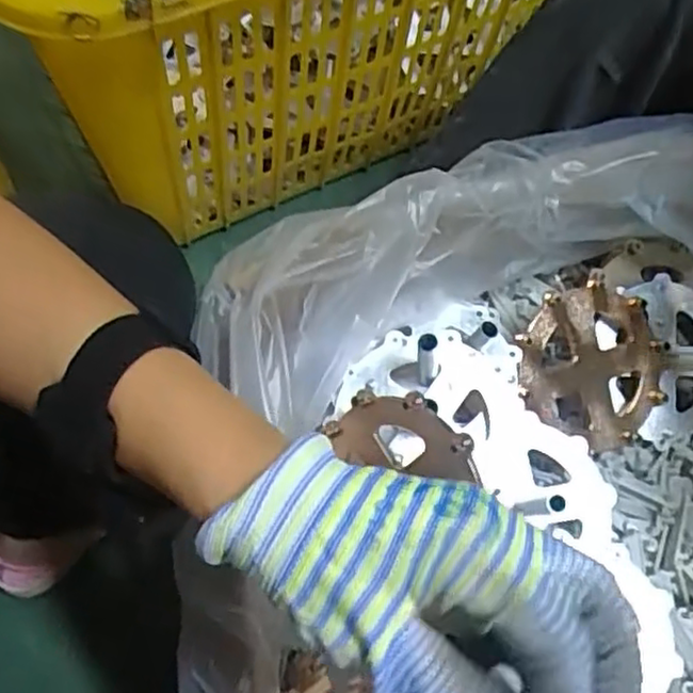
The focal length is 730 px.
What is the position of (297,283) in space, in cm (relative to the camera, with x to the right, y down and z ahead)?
(-2.9, -3.8, 43.7)

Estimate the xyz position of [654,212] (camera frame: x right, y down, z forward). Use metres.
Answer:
(0.238, -0.104, 0.569)

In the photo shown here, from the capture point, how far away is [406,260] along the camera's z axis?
17.92 inches

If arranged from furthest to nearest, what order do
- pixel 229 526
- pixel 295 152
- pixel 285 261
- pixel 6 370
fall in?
1. pixel 295 152
2. pixel 285 261
3. pixel 6 370
4. pixel 229 526

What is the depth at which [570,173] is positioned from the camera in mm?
510

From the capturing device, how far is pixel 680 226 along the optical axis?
0.59 m

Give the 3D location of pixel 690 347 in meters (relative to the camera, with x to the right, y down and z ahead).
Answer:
(0.288, 0.000, 0.615)

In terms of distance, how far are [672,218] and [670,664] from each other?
0.33m

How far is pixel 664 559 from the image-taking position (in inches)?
22.58

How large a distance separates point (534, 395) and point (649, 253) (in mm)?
187

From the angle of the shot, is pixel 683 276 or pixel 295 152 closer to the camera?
pixel 683 276

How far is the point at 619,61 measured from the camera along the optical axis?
1.876 ft

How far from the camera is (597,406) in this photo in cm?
57.7

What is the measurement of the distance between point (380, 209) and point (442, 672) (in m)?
0.30

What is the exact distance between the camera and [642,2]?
54.7cm

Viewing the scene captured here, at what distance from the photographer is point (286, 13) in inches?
21.21

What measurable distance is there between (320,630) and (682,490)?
0.46 metres

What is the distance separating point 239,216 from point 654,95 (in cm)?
47.6

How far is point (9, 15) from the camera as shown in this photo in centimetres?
49.8

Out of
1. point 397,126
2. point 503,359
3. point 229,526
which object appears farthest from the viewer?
point 397,126

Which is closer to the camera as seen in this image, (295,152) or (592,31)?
(592,31)

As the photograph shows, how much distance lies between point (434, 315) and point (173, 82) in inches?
10.90

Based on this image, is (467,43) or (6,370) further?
(467,43)
